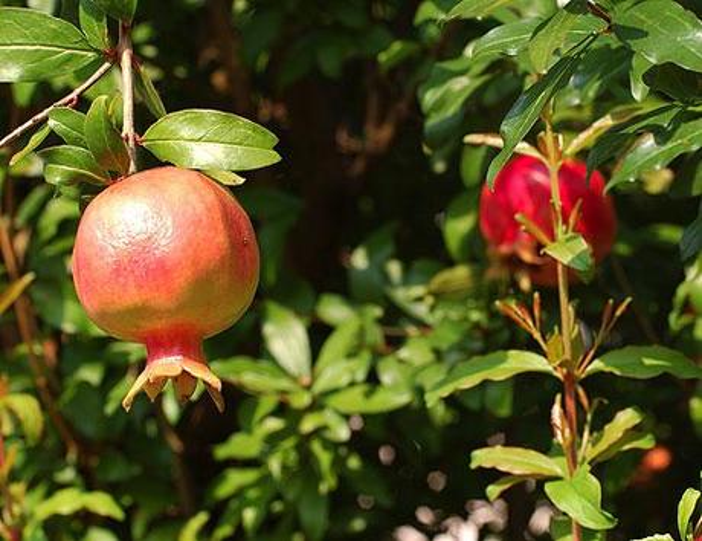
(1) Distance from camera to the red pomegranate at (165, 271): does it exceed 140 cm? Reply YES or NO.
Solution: NO
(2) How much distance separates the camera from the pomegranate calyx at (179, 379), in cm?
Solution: approx. 90.4 cm
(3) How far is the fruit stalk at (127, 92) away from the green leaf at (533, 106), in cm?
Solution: approx. 17.0 cm
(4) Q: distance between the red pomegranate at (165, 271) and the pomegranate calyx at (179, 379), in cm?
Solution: approx. 7.7 cm
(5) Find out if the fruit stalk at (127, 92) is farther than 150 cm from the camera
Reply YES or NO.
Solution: NO
